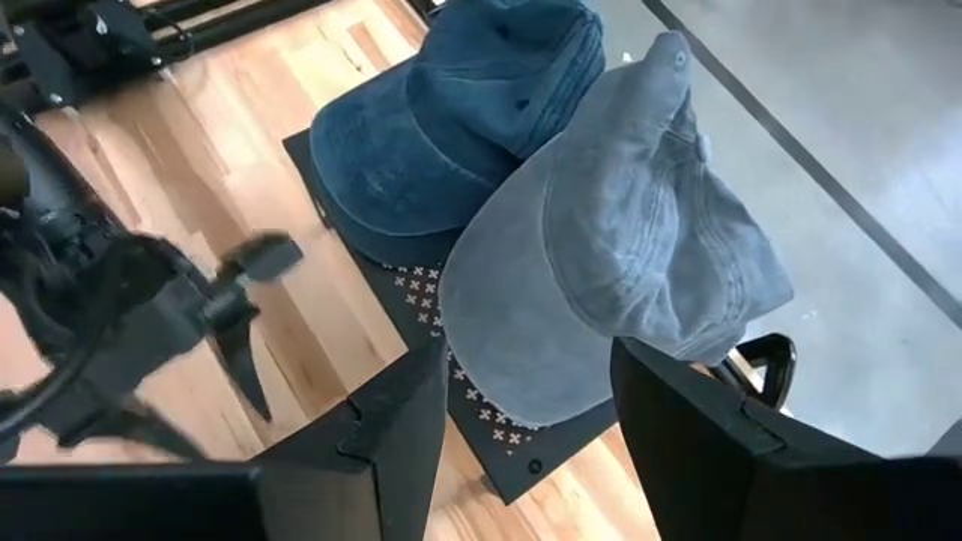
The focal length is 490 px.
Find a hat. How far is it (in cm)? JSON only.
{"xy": [612, 247], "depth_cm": 25.3}
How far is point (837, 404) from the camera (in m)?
1.391
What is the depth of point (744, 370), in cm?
51.3
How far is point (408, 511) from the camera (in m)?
0.074
